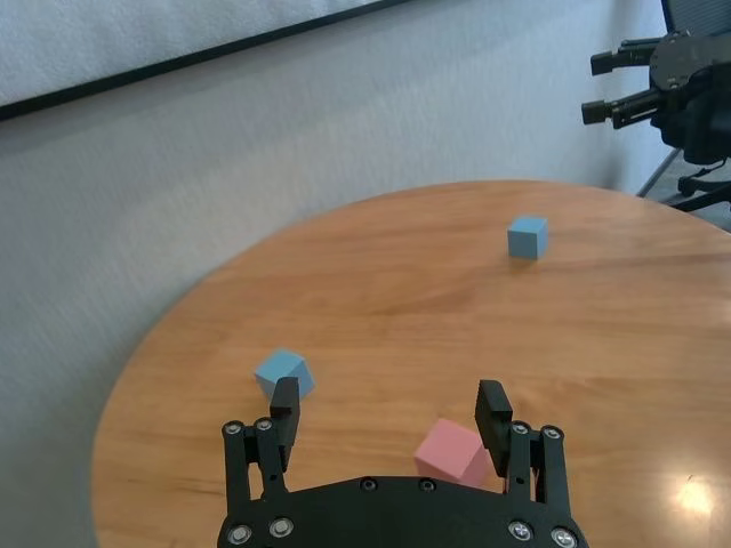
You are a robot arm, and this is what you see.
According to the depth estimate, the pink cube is two hundred forty-eight millimetres from the camera.
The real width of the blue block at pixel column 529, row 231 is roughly thirty-six millimetres.
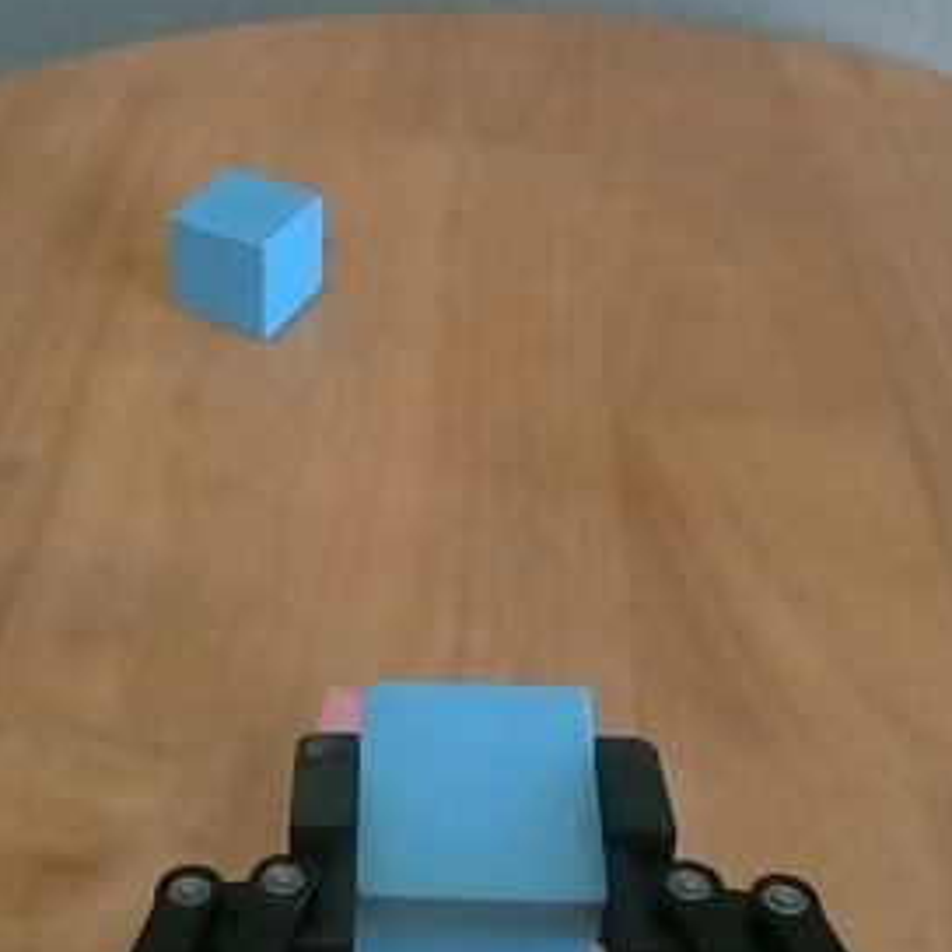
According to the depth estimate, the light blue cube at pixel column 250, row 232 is three hundred fifty-seven millimetres from the camera.
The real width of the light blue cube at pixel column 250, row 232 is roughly thirty-nine millimetres.
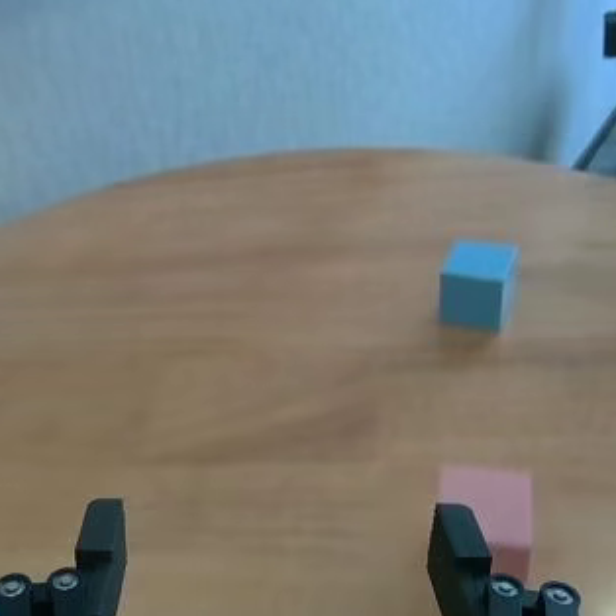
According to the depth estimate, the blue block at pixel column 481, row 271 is three hundred sixty millimetres from the camera.
